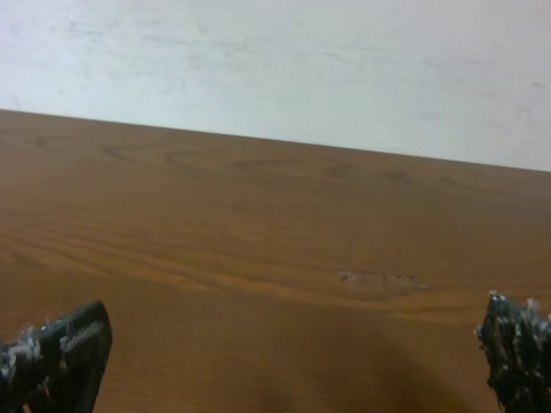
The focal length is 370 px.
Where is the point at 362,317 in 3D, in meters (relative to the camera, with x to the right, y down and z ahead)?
(0.073, 0.093, 0.310)

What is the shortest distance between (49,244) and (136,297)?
0.397 feet

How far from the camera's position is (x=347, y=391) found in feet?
0.83

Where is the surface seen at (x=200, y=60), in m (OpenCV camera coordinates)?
(-0.114, -0.224, 0.572)

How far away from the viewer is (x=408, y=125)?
57.5 centimetres

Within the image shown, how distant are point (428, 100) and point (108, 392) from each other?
53.9cm

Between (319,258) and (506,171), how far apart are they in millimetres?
387

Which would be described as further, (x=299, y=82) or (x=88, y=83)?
(x=88, y=83)

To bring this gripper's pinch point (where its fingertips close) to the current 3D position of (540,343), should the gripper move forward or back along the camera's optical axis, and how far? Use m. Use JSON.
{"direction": "back", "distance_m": 0.026}

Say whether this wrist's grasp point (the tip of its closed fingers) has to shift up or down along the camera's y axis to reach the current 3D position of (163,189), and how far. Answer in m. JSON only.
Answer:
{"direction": "up", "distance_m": 0.055}

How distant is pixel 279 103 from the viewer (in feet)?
1.93

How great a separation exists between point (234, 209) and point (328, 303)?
0.17 meters

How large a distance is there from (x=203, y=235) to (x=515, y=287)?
0.31 metres

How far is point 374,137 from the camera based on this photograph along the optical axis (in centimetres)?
59.2

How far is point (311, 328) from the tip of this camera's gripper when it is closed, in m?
0.21

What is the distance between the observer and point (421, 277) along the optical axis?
354mm

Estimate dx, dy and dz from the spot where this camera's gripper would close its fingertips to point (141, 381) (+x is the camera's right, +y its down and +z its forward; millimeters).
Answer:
(-94, 85, 161)

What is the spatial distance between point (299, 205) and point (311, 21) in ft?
0.90

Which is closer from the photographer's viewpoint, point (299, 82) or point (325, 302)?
point (325, 302)

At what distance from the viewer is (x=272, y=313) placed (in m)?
0.31

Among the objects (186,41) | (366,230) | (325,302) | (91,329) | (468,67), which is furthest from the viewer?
(186,41)

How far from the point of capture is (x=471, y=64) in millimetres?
523

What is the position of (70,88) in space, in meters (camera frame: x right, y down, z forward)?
(-0.339, -0.195, 0.624)

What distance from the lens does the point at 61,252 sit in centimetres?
36.0

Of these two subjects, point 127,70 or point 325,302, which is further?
point 127,70

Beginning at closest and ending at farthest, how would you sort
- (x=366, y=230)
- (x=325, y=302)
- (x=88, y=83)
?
(x=325, y=302), (x=366, y=230), (x=88, y=83)

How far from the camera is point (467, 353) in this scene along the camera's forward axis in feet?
0.93
